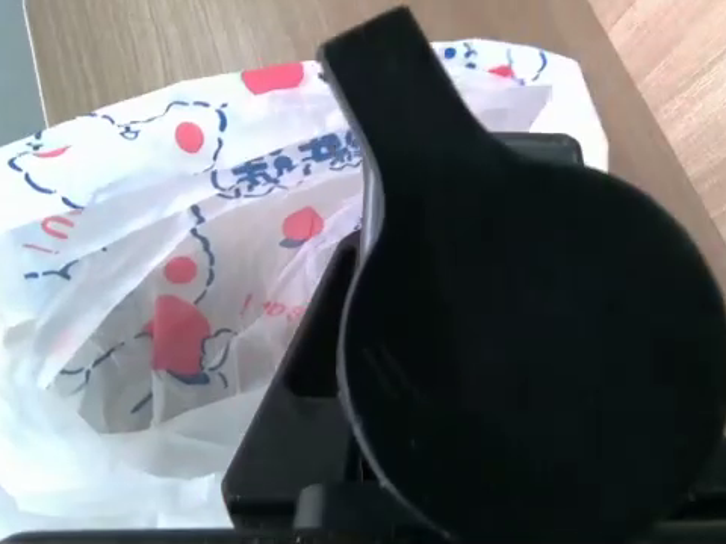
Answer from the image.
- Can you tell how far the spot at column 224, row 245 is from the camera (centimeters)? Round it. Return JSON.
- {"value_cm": 30}
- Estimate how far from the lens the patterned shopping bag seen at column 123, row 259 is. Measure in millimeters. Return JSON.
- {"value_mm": 271}
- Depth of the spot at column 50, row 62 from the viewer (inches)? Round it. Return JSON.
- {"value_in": 13}
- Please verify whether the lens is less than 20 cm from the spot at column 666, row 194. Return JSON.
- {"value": false}
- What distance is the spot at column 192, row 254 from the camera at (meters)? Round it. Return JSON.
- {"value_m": 0.30}
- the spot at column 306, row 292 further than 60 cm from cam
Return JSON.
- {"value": false}
